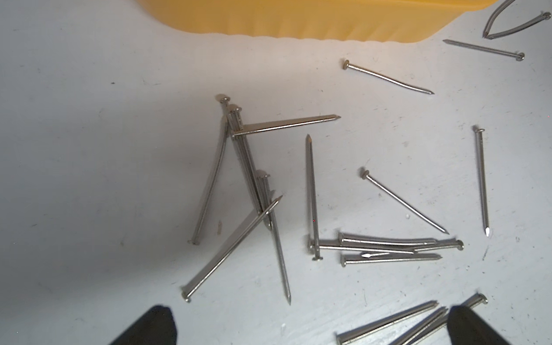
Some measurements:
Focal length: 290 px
the desktop at (35, 121) depth from viewpoint	17.9 centimetres.
straight-line distance the loose nails at (390, 247) to the storage box at (308, 14)	14.5 centimetres.
camera depth of point (378, 6)	15.2 centimetres.
point (91, 231) depth (from camera)	17.6 centimetres.
point (405, 112) camera range	20.5 centimetres.
the storage box at (308, 14) camera range	16.0 centimetres.
the loose nails at (390, 247) distance from viewpoint	18.9 centimetres.
lens-to-point (71, 32) distance	18.5 centimetres.
